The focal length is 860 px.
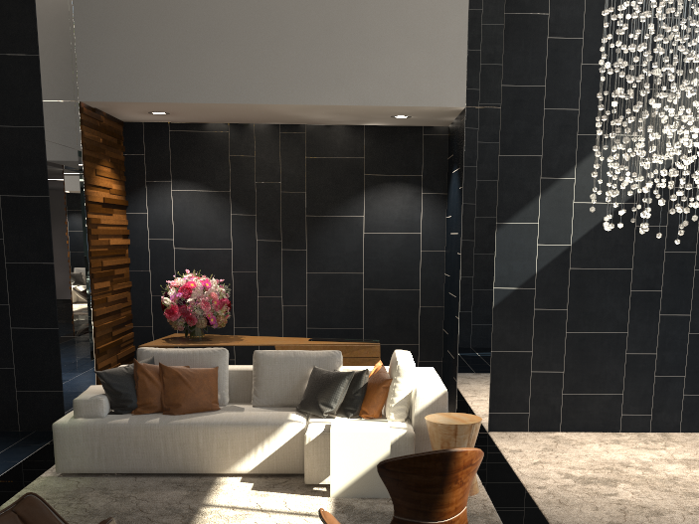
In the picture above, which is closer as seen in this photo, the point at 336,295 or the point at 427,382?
the point at 427,382

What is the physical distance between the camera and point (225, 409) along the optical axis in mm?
6534

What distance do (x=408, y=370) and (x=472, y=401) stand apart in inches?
68.2

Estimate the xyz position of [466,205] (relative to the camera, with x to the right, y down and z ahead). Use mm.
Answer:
(1011, -471, 7559)

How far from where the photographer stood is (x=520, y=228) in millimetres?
7562

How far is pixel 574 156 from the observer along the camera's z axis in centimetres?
754

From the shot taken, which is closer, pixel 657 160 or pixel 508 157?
pixel 657 160

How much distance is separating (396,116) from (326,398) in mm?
3073

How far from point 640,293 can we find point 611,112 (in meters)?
1.55

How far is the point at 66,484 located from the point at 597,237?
4798mm

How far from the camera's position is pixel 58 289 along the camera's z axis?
299 inches

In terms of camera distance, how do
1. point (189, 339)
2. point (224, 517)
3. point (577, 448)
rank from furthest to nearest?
point (189, 339) > point (577, 448) > point (224, 517)

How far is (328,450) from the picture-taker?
5809 mm

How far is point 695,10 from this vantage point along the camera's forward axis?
625 centimetres

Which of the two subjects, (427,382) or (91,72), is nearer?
(427,382)

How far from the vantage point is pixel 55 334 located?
7.61 metres

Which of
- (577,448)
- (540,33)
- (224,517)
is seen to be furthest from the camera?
(540,33)

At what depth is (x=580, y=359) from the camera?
7.59 meters

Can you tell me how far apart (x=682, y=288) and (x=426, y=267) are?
8.29ft

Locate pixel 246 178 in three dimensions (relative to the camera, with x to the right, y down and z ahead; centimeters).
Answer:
(-102, -80, 885)

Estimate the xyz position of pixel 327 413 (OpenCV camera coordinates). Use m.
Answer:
(-0.16, 1.10, 6.21)

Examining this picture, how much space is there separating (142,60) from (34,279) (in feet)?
6.75

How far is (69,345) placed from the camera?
7609 millimetres
